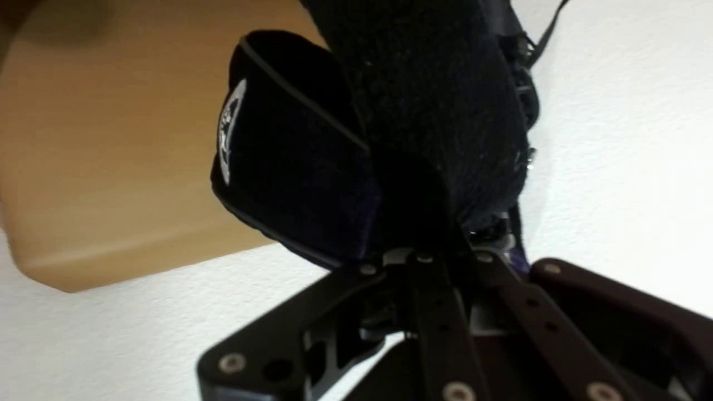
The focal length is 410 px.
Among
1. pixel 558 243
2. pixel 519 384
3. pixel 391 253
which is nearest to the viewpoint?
pixel 519 384

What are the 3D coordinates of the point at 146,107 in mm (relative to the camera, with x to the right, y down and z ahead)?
(-279, -124, 536)

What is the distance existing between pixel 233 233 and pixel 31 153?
266mm

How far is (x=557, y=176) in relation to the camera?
0.653 metres

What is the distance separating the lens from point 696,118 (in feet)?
2.218

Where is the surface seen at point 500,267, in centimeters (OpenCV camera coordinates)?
(4.2, 2.0, 12.3)

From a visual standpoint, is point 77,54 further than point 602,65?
No

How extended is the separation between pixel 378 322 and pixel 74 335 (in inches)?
25.53

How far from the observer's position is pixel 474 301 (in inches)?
4.75

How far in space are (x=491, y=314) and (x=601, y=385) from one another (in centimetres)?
3.8

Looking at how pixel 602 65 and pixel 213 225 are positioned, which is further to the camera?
pixel 602 65

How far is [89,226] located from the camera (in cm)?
52.2

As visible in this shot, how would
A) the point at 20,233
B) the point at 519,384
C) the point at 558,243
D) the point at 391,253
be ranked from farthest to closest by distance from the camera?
the point at 558,243, the point at 20,233, the point at 391,253, the point at 519,384

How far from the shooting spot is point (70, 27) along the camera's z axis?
0.555 metres

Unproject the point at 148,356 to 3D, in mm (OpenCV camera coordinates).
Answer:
(-308, 227, 598)

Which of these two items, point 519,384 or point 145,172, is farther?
point 145,172

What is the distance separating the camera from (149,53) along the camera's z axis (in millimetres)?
551

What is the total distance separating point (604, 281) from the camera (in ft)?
0.374

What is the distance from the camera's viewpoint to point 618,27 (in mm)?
690

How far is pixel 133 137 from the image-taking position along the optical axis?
0.530 metres

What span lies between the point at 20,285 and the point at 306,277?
408 mm

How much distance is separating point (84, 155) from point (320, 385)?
548mm

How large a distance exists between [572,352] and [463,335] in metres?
0.021
